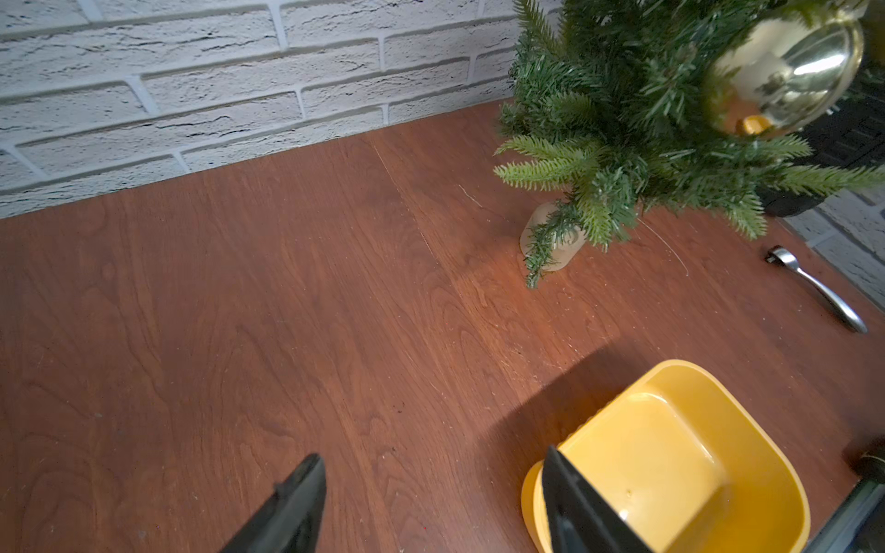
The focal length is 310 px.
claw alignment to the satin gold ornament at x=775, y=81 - 166 mm to the right, 103 mm up
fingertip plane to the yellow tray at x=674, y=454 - 164 mm
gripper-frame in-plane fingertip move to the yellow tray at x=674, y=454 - 264 mm to the right, 223 mm down
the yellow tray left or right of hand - right
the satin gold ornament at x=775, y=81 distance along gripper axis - 114 mm
